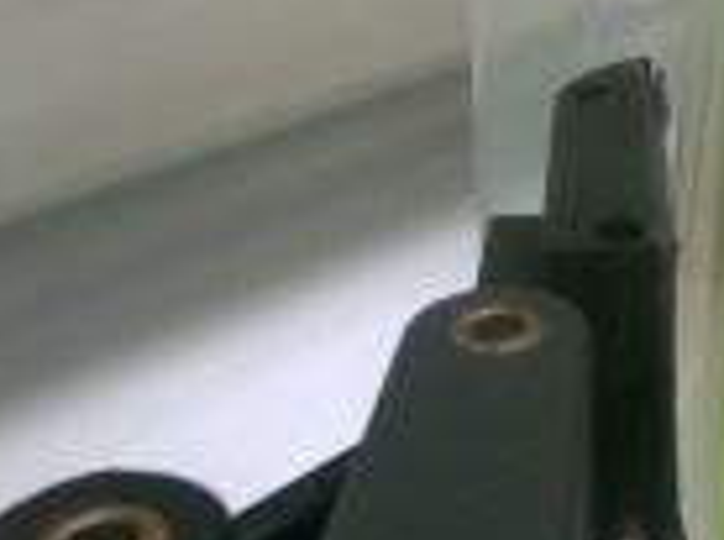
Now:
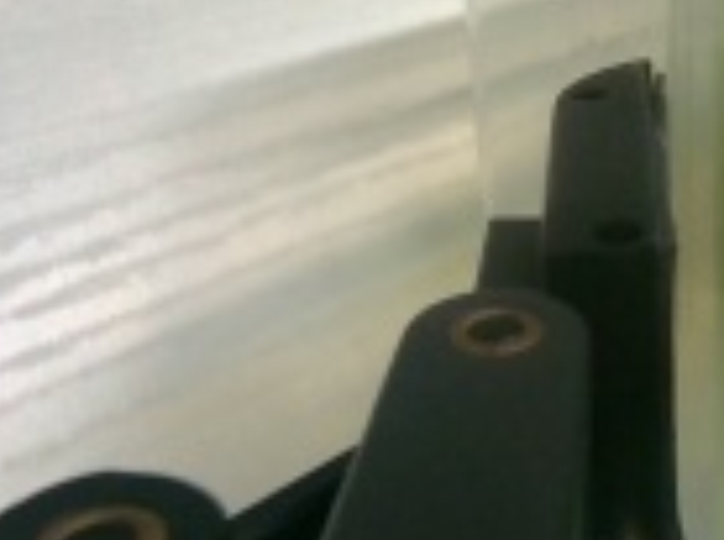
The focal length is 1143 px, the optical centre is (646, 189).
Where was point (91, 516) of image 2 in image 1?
on the gripper
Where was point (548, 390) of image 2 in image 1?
on the gripper
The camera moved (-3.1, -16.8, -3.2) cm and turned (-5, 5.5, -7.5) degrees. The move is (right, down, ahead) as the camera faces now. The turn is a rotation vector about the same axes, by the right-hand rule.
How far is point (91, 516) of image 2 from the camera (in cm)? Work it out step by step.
In image 1: it moves with the camera, so can't triangulate
Depth by eye ~ 6.1 cm
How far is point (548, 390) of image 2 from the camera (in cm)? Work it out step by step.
In image 1: it moves with the camera, so can't triangulate
Depth by eye ~ 7.0 cm
